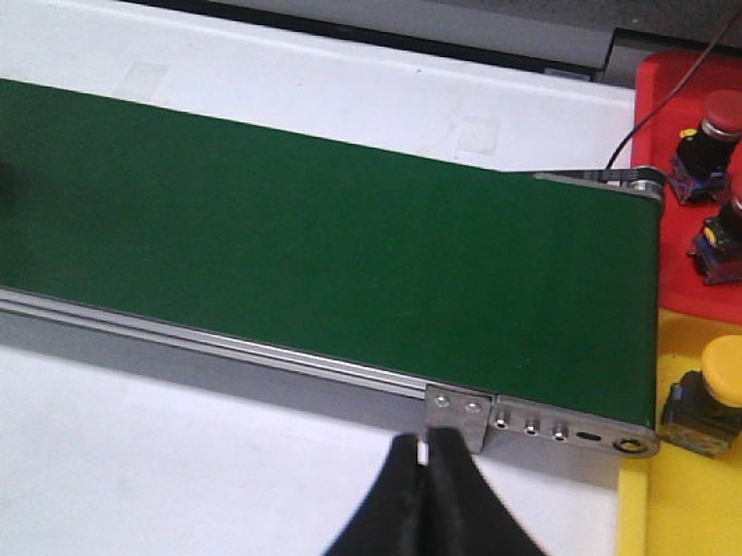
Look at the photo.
Tell me, which is closer to the gripper's fingertips: the yellow button near (740, 369) or the yellow tray near (734, 542)? Answer: The yellow button
For moving the red button near (732, 112) to the yellow button near (740, 369), state the direction in the image: up or down. Answer: Down
Horizontally, is the red button near (732, 112) on the left of the gripper? (Y/N) Answer: N
